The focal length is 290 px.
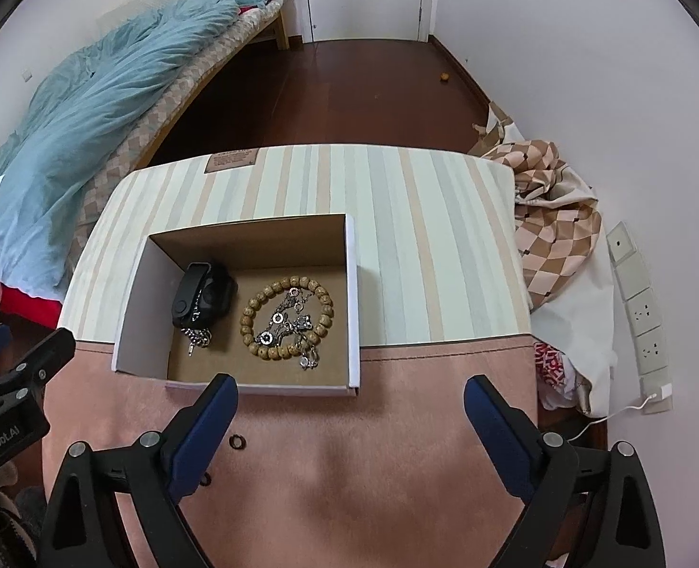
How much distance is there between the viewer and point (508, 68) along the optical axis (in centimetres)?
81.8

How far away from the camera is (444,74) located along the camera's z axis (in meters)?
1.255

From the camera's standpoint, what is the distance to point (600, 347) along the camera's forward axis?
43.2 centimetres

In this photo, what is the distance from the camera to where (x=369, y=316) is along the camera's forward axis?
0.804 feet

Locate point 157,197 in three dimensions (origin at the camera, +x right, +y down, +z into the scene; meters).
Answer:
(-0.262, -0.121, 0.327)

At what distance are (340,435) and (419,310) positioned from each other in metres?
0.122

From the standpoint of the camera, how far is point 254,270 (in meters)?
0.265

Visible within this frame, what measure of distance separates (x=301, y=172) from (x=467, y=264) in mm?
210

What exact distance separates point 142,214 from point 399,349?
1.186 ft

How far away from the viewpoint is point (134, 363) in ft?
0.592

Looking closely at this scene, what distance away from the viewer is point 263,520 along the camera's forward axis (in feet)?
0.559

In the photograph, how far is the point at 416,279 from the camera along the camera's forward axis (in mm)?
259

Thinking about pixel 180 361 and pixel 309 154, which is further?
pixel 309 154

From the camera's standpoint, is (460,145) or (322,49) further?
(322,49)

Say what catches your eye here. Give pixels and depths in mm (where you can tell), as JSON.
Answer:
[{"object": "silver charm chain", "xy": [285, 322]}, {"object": "striped mat", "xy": [424, 220], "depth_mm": 288}]

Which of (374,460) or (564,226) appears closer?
(374,460)

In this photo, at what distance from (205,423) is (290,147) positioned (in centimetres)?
35.1

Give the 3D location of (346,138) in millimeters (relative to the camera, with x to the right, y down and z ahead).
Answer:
(-12, -559, 1030)
